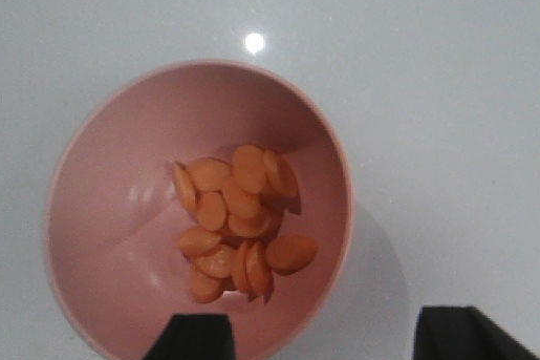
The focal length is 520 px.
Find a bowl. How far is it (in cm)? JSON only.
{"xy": [115, 219], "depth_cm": 25.9}
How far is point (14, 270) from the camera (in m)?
0.293
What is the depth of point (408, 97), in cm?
27.8
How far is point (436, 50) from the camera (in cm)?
28.2
